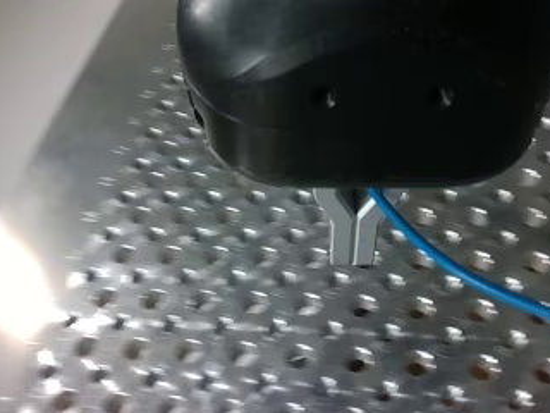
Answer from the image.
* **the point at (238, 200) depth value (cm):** 23
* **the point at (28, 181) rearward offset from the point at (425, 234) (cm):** 6
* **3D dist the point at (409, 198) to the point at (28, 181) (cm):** 18
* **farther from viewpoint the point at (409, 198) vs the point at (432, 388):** point at (409, 198)
